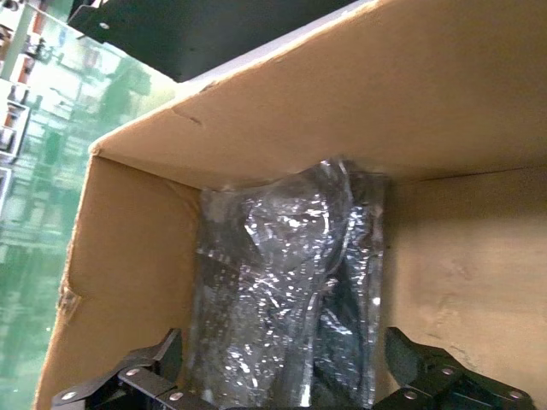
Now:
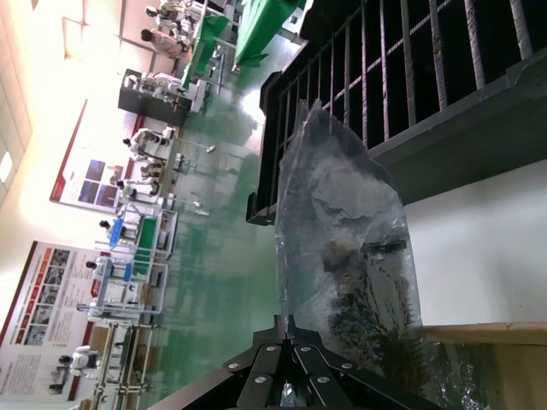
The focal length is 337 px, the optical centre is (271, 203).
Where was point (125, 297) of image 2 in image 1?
out of view
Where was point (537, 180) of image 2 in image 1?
out of view
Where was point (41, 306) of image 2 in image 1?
out of view
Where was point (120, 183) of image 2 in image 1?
out of view
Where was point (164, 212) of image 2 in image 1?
[11, 105]
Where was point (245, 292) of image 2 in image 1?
hidden
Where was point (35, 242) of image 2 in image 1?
out of view
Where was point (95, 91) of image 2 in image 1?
out of view
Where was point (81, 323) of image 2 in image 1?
out of view
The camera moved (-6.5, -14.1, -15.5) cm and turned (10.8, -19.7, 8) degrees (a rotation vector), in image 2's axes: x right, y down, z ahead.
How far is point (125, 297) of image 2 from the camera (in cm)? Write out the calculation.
Match in image 1: out of view, so can't triangulate
Depth ≈ 641.2 cm
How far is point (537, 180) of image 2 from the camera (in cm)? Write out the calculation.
Match in image 1: out of view, so can't triangulate
Depth ≈ 36.0 cm
